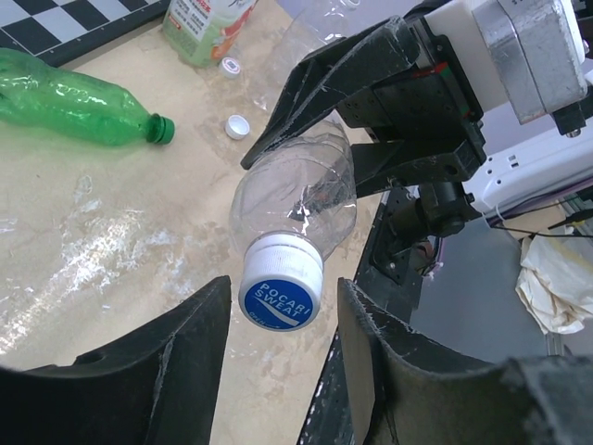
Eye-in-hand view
1. Estimate how far the green cap seen at x=161, y=127 sits to the left or right of the gripper tips. (in centimeters) No need to be exact.
left 14
2. Is the green bottle less than 16 cm from the gripper's fingertips? Yes or no?
no
3. How far must I push the gripper forward so the fingertips line up with the green cap seen at x=161, y=127 (centimeters)? No need to be exact.
26
